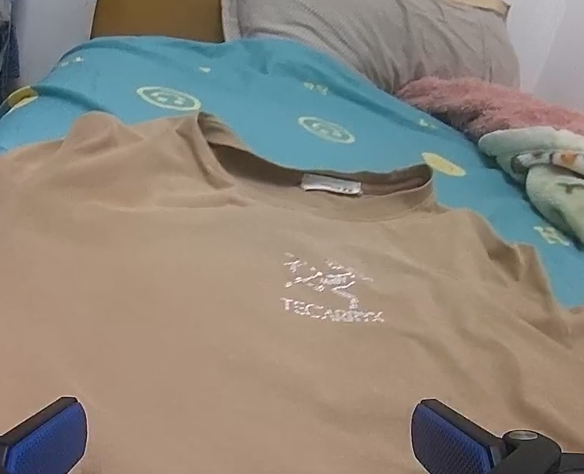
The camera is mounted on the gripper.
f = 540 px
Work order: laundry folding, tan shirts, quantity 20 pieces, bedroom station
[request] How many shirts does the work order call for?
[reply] 20 pieces
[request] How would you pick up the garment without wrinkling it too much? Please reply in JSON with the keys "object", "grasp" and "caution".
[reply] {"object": "tan shirt", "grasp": "pinch the fabric at both shoulders and lift slowly", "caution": "avoid scraping the printed logo or catching the bedding underneath"}
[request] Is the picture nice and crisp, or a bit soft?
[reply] It's a bit soft, with fine details looking smudged.
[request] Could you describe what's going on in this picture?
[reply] A tan shirt with a round neckline and a pale logo on the chest is spread out on a bed. Behind it are blue patterned bedding, a greyish pillow and some fuzzy pink and pale green fabric. The tips of a gripper show at the bottom corners.
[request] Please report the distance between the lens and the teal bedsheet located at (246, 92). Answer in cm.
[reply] 71.6 centimeters, roughly.
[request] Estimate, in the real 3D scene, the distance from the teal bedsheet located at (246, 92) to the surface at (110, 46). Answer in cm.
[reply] That's roughly 24.2 centimeters.
